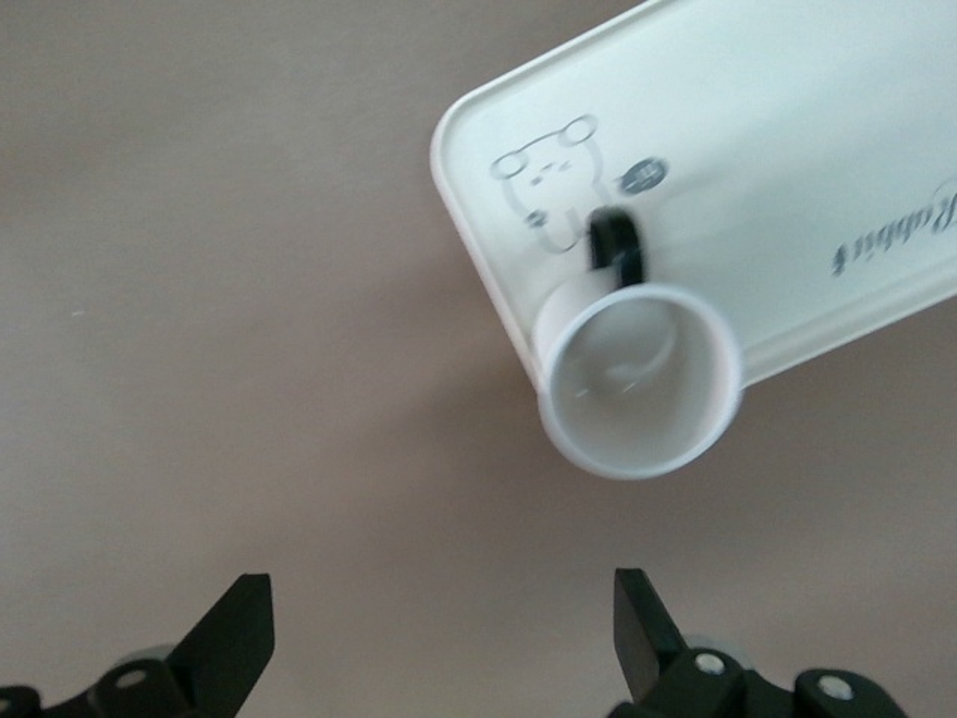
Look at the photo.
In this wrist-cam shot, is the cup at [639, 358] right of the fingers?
yes
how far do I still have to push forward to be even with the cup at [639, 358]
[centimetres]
roughly 19.7 centimetres
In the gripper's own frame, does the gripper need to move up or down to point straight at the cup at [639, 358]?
up
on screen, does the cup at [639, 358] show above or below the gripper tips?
above
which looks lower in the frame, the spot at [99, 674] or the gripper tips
the spot at [99, 674]
